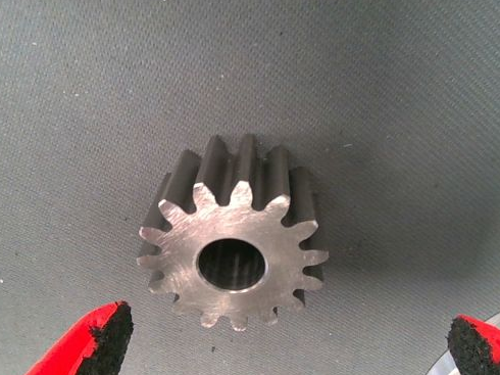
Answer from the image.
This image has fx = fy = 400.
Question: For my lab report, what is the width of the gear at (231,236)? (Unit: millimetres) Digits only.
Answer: 38

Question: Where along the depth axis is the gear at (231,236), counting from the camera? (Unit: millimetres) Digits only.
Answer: 82

